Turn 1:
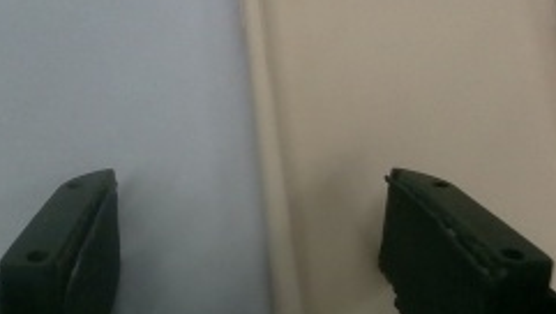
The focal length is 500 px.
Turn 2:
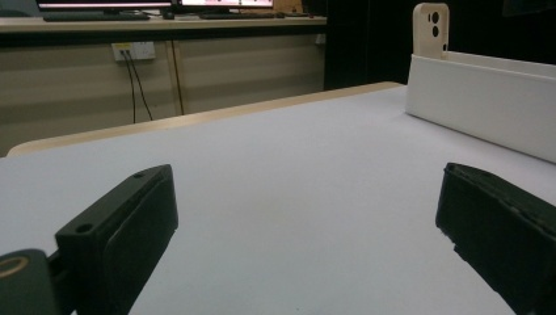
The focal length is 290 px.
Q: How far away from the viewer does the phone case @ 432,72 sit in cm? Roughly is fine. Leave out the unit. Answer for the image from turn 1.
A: 13
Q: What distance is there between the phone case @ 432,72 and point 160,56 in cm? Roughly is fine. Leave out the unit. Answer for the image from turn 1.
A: 7
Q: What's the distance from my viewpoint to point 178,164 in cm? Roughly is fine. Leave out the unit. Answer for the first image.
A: 11
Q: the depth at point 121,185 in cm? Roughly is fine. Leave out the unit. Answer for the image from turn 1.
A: 11
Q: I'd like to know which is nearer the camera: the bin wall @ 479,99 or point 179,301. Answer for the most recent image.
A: point 179,301
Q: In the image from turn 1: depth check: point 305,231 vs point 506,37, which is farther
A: point 506,37
